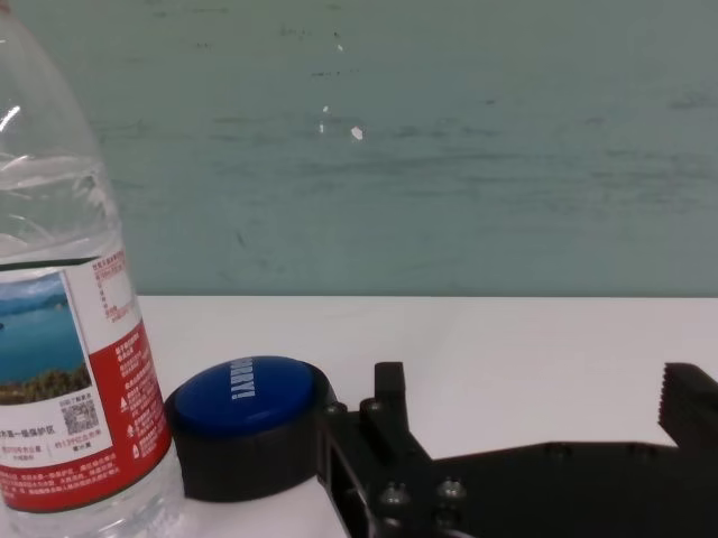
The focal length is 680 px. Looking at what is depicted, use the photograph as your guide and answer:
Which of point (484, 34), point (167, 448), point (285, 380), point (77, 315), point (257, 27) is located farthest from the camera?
point (257, 27)

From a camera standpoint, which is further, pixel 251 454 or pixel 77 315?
pixel 251 454

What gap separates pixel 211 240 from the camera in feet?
1.789

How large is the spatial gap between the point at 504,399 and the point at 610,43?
0.231m

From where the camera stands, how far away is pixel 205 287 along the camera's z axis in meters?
0.563

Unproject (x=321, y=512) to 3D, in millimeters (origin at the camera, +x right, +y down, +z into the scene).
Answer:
(-20, 96, 280)

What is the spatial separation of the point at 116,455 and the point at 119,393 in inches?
0.87

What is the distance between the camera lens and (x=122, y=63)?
514 mm

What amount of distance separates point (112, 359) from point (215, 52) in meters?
0.319

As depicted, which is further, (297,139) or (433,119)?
(297,139)

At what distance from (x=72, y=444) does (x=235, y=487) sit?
7.9cm

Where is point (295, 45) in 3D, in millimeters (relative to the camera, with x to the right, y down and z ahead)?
(-51, -162, 474)

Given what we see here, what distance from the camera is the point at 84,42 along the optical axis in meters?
0.516

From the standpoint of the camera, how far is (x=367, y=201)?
0.498 meters

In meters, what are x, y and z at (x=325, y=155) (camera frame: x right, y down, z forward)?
(-0.032, -0.090, 0.495)

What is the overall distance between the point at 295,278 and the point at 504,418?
0.245 metres

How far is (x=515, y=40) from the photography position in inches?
17.10

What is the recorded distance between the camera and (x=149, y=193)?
1.791ft

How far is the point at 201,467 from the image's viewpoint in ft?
0.947

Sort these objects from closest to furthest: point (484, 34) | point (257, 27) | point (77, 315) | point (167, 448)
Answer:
point (77, 315)
point (167, 448)
point (484, 34)
point (257, 27)

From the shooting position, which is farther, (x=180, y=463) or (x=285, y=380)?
(x=285, y=380)

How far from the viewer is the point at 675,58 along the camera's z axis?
1.357ft

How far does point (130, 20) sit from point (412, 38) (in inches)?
8.29
